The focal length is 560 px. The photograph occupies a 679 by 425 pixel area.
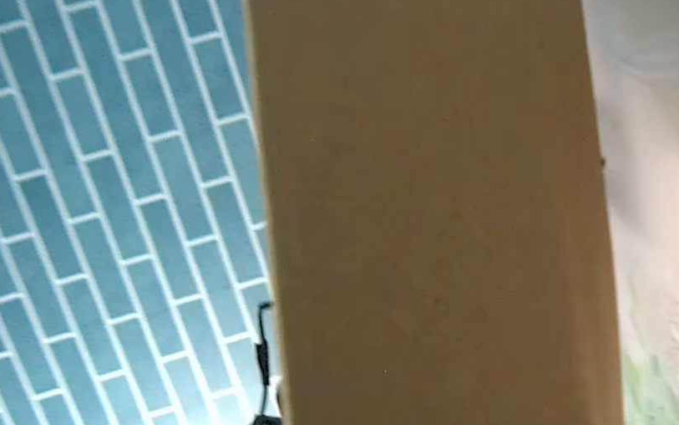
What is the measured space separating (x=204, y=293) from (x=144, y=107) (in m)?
0.224

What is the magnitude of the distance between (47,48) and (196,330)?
357mm

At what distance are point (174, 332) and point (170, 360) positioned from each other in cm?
3.7

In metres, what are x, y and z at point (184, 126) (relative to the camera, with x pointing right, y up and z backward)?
(-0.175, 0.096, -0.745)

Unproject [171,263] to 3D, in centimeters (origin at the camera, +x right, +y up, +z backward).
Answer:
(-19.7, -6.1, -78.1)

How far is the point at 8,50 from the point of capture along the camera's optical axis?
76.4cm

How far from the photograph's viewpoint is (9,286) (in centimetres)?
82.0

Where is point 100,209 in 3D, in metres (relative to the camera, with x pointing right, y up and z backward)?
(-0.277, 0.003, -0.782)

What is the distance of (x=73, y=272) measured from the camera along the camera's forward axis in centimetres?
80.3

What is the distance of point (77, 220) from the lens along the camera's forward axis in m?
0.790

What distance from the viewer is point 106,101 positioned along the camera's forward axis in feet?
2.478

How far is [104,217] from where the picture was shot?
783mm

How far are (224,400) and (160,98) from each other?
0.369m

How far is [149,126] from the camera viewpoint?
753mm

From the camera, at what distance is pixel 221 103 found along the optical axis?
73.3 cm

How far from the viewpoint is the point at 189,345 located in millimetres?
798
